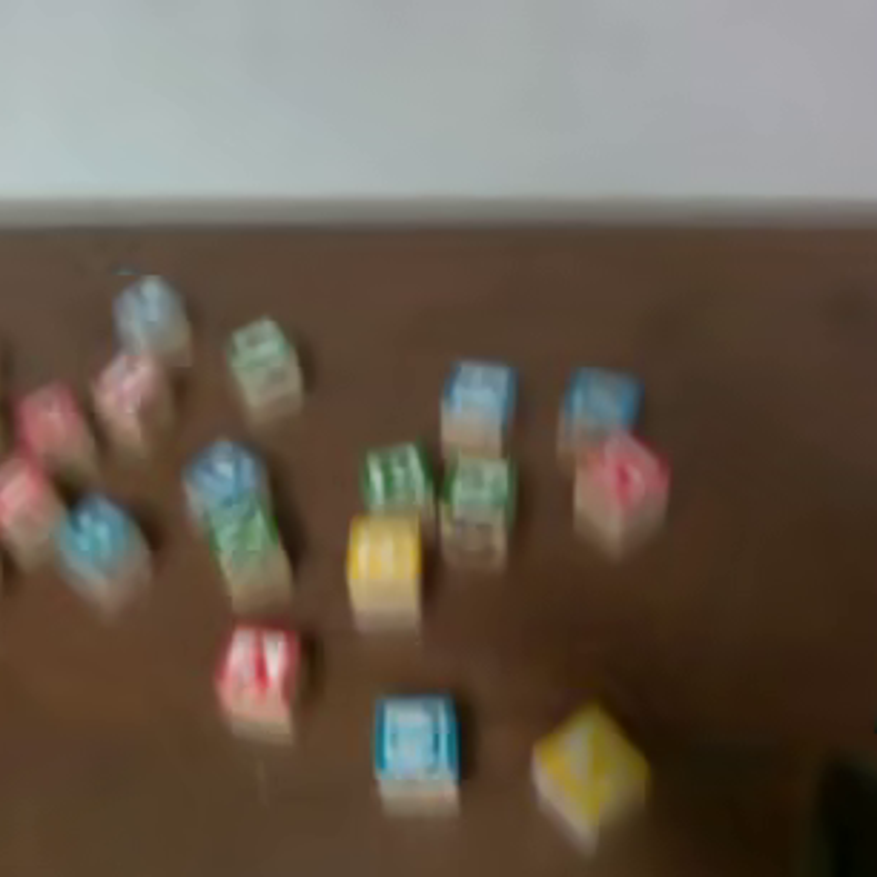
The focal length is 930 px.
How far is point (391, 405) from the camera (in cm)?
48.9
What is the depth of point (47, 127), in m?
0.59
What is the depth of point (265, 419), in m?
0.50
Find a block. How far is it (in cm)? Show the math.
Pixel: (588, 760)
Edges: (553, 734), (621, 815)
Size in the image = √((621 − 553)² + (815 − 734)²) = 106 px
Real size ≈ 3.6 cm
Distance from the camera = focal length × real size ÷ size in the image = 930 × 3.6 ÷ 106 = 31.6 cm
